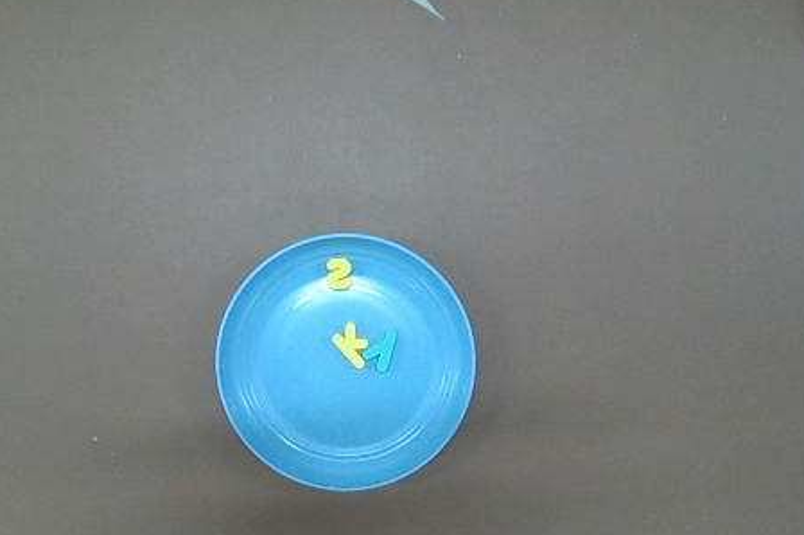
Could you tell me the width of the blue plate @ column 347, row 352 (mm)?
197
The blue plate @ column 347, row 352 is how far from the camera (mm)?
544
